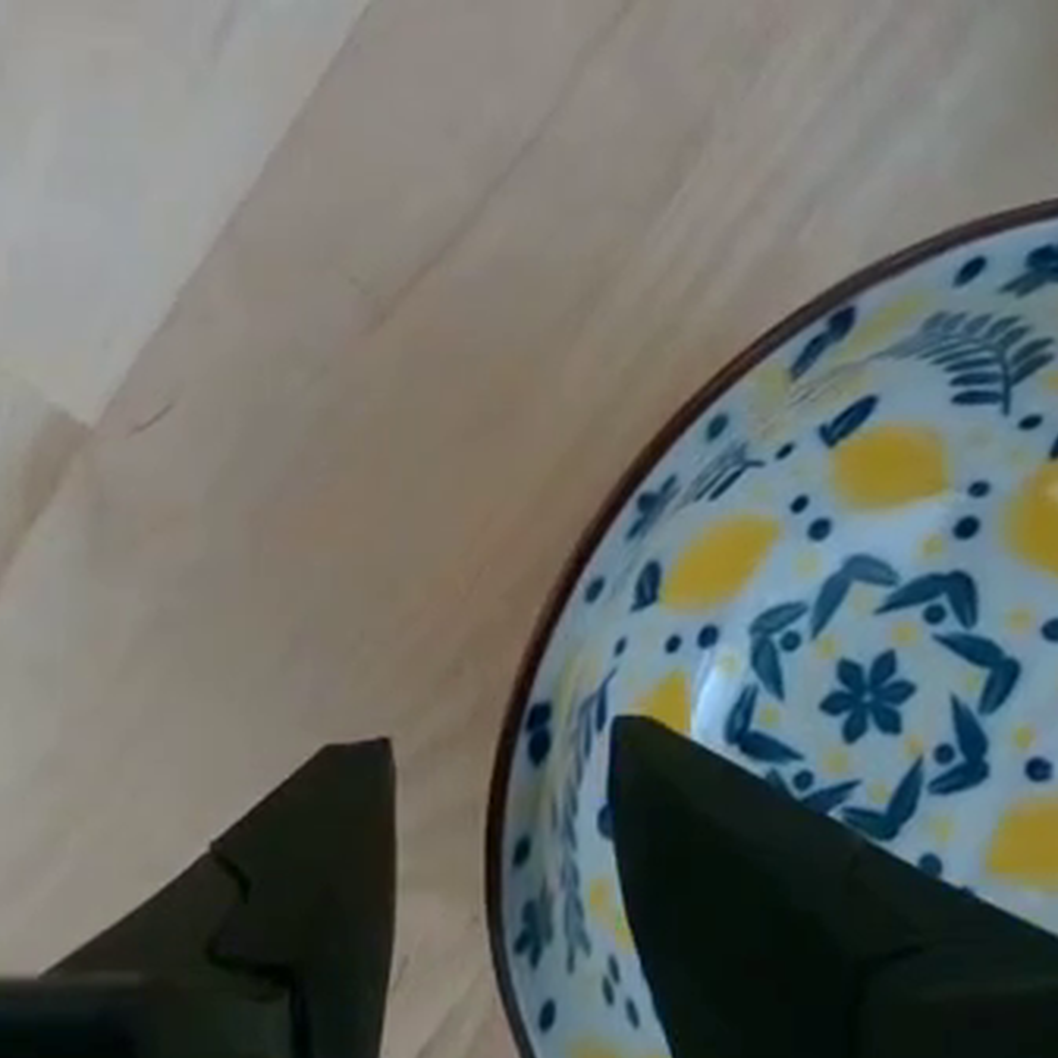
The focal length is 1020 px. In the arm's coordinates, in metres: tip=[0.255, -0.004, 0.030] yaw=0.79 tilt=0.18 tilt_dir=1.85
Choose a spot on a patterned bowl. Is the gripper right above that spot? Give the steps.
Patterned bowl: pixel (977, 576)
Going straight down, the gripper lands at: (439, 647)
Offset right in the image ≈ 0.067 m
Offset up in the image ≈ 0.015 m
Image right, in the arm's axes = (cos(yaw), sin(yaw)) = (cos(0.79), sin(0.79)) = (0.704, 0.710)
Image up, in the arm's axes = (-sin(yaw), cos(yaw)) = (-0.710, 0.704)
Move = offset right × image right + offset up × image up = 0.067 × (0.704, 0.710) + 0.015 × (-0.710, 0.704) = (0.037, 0.058) m
Target = tip + move = (0.255, -0.004) + (0.037, 0.058) = (0.292, 0.054) m
Distance to move = √(0.037² + 0.058²) = 0.069 m
Lined up (within 0.02 m)? 0.069 ≥ 0.02, so no
